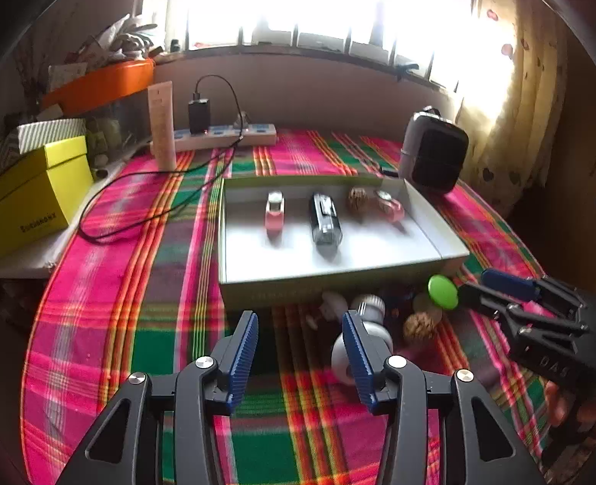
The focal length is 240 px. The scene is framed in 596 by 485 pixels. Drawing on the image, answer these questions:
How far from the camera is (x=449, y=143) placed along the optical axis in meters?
0.293

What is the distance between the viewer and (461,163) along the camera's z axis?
312mm

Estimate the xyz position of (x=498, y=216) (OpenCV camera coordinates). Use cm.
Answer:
(42.8, -6.4, 36.9)

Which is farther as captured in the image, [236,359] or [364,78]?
[364,78]

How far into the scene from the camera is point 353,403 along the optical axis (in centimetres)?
12.7

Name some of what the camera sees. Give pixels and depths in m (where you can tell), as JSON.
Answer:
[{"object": "walnut", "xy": [356, 195], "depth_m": 0.264}, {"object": "yellow box", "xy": [36, 195]}, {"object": "orange bin", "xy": [105, 84]}, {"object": "tall tube", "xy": [162, 126], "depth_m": 0.277}, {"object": "shallow white tray", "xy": [337, 274], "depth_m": 0.163}, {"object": "green-topped lamp", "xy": [443, 292], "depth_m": 0.166}]

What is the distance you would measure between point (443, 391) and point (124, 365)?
195mm

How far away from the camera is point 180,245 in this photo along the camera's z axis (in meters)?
0.215

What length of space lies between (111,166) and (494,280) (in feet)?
2.012

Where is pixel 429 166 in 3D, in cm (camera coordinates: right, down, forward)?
(20.8, -12.4, 32.1)

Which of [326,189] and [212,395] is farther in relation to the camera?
[326,189]

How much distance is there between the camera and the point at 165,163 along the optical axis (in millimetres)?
314

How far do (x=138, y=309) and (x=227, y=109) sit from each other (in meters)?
0.537

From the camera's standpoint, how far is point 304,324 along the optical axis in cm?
16.9

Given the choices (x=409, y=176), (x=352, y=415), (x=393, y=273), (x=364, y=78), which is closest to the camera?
(x=352, y=415)

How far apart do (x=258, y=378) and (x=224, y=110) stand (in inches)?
23.54

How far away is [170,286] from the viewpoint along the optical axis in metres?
0.180

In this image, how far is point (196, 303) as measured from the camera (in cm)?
17.2
